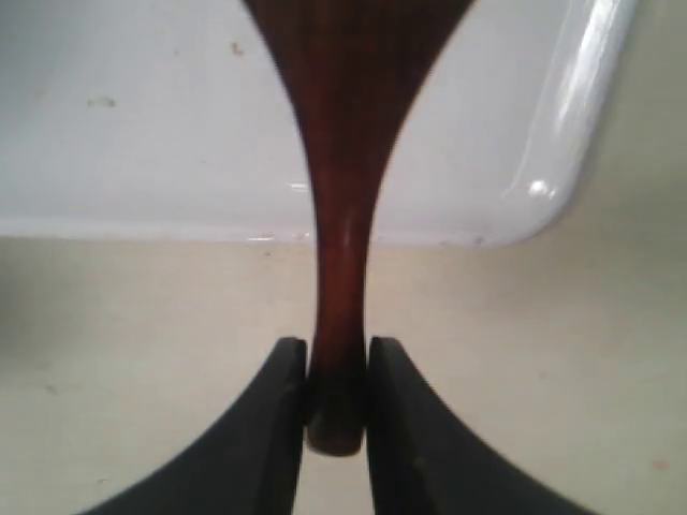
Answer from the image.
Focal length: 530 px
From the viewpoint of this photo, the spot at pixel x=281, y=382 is 9 centimetres away.
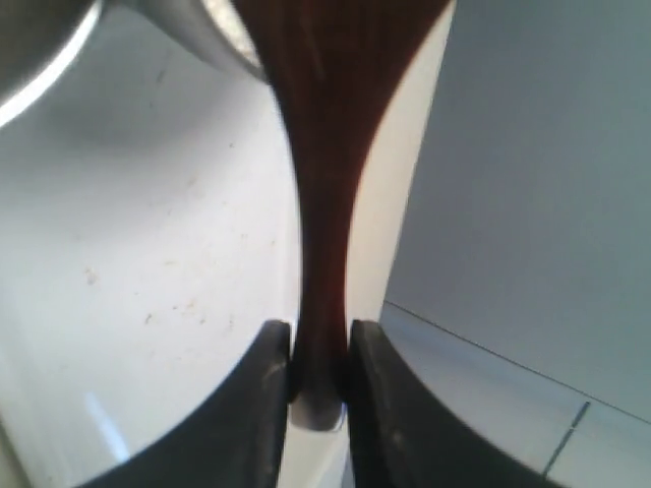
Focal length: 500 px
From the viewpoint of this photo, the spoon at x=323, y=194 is 9 centimetres away.
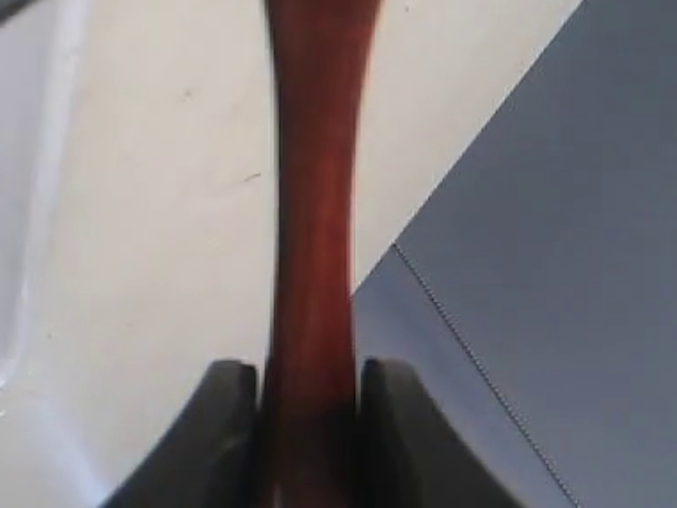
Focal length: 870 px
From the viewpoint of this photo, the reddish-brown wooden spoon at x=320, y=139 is 9 centimetres away.
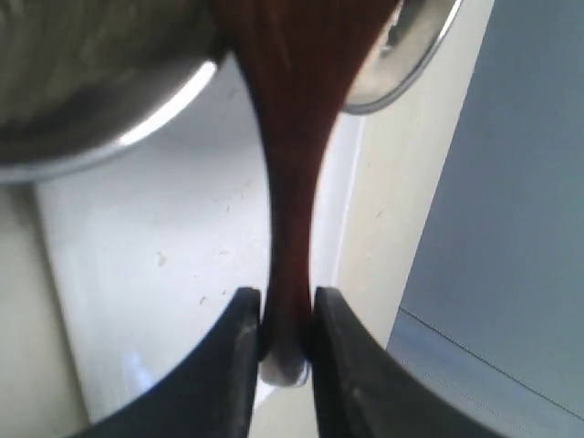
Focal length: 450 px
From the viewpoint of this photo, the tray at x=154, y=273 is 18 centimetres away.
